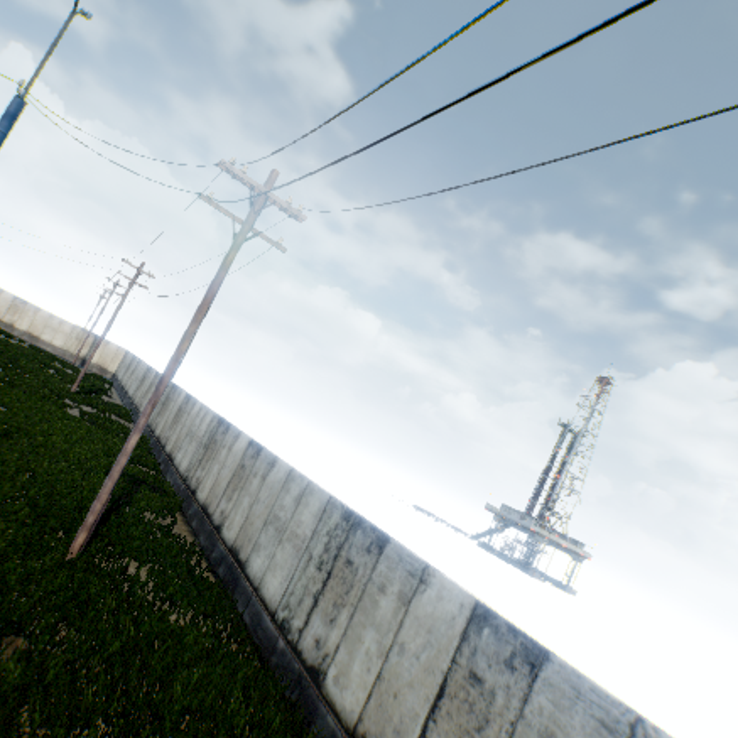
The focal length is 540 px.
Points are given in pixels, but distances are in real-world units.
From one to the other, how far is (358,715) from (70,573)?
5843 mm

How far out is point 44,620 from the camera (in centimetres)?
800

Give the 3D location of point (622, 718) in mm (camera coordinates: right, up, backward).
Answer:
(2642, -3711, -6115)

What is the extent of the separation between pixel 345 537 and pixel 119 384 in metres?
43.8

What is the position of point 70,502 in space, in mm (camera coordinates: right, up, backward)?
(-7880, -3513, -13465)

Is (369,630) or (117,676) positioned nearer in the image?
(117,676)

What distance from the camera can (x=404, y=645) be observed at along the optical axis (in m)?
8.76

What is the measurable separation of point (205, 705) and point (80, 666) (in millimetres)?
2128

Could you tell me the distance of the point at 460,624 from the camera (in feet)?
26.8

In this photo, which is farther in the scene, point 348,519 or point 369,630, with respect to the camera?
point 348,519

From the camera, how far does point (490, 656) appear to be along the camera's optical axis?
757cm

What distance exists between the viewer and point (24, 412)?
67.8ft

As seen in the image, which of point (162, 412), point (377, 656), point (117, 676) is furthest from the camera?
point (162, 412)

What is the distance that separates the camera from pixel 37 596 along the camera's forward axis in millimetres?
8537

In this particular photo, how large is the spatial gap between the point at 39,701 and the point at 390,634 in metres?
5.20

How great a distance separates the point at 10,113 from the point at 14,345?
40.1 m

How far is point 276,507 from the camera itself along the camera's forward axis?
14.1 m

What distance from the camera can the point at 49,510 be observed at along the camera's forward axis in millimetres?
12525

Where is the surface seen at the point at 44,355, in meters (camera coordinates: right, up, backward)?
(-28.18, 1.14, -44.02)

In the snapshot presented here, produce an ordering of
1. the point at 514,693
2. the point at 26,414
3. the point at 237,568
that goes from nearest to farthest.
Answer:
the point at 514,693 → the point at 237,568 → the point at 26,414

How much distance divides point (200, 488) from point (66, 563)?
899 cm

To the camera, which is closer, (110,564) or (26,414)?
(110,564)

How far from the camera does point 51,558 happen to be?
10534mm
